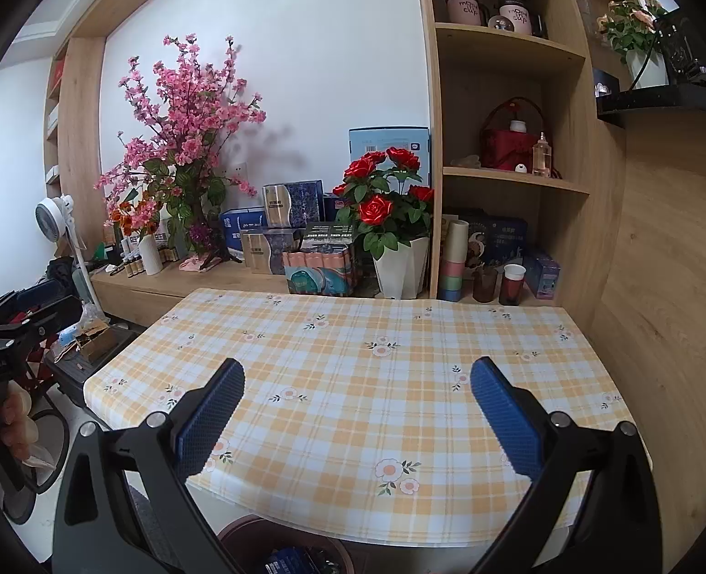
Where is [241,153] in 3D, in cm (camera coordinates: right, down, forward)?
(-49.0, -57.8, 106.2)

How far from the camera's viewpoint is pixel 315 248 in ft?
2.893

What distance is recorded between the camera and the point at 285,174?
106.5cm

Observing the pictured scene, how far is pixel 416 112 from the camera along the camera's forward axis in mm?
840

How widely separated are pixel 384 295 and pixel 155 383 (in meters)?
0.657

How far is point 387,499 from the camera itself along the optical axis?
291 millimetres

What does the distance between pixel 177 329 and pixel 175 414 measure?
0.738m

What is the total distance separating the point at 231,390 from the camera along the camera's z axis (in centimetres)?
10.0

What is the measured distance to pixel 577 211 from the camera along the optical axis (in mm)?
570

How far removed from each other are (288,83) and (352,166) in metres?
0.619

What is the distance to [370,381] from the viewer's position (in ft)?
1.631

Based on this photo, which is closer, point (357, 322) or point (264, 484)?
point (264, 484)

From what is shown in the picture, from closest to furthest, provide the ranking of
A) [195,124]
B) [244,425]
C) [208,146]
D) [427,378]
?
[244,425]
[427,378]
[195,124]
[208,146]

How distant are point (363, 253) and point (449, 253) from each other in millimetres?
319

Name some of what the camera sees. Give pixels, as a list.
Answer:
- brown bin [247, 535]

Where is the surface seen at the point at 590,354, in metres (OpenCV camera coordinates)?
(0.551, 0.162, 0.467)

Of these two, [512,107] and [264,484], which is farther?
[512,107]

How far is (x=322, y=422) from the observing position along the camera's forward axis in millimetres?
418
